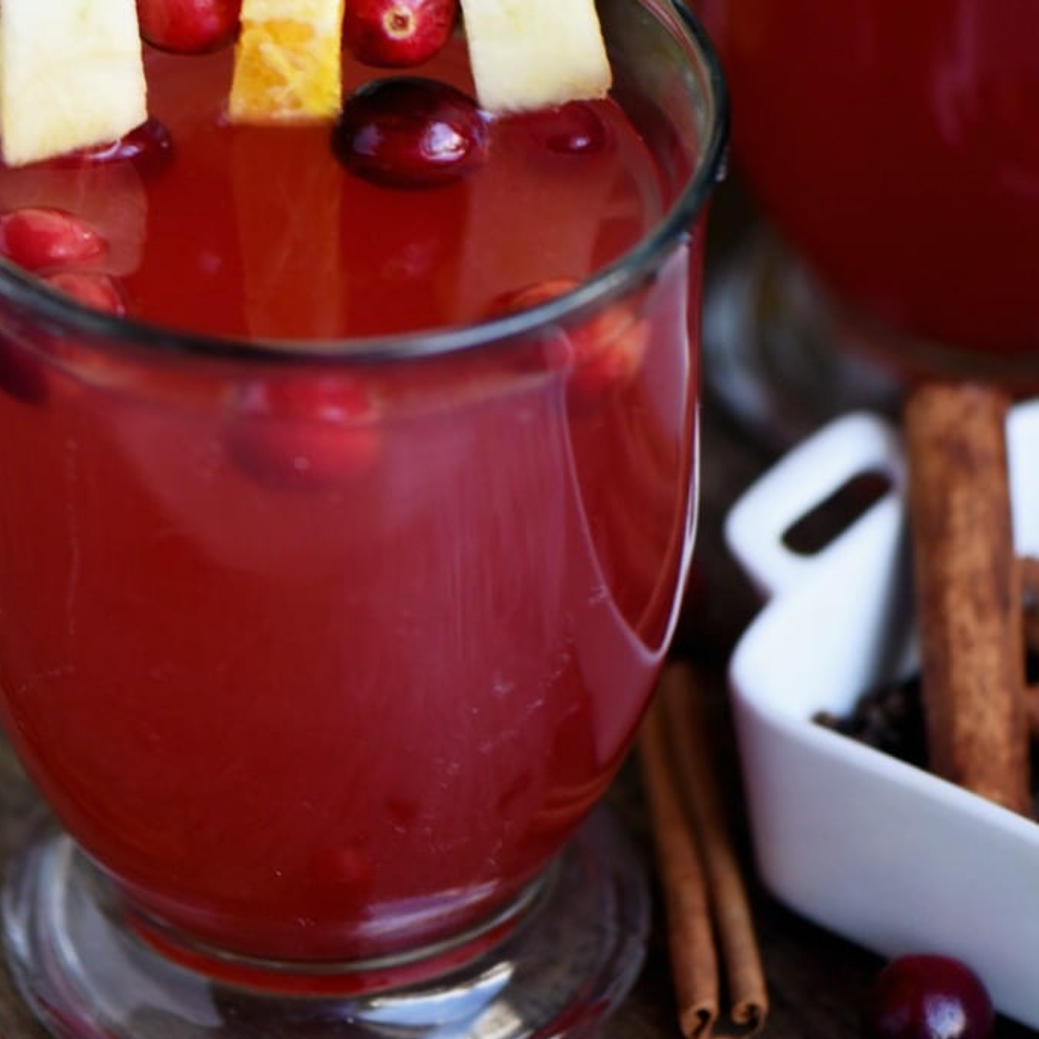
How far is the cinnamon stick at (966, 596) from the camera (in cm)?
58.9
